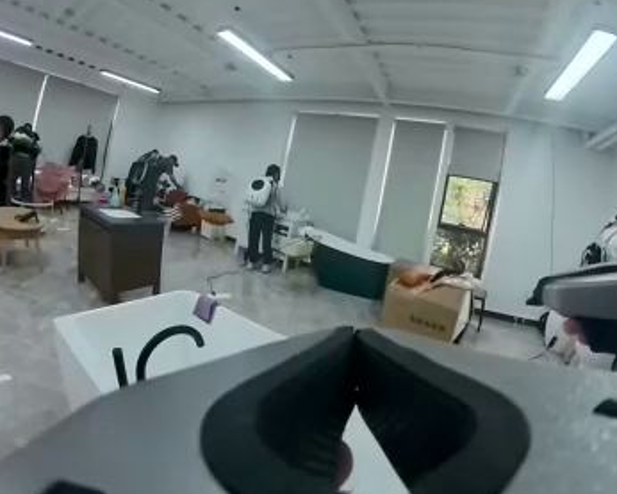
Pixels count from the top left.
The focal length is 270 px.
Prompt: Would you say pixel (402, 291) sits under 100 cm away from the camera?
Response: no

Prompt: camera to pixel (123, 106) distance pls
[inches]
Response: 201.0 in

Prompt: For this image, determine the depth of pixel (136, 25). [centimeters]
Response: 260.8 cm

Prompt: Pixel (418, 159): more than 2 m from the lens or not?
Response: yes

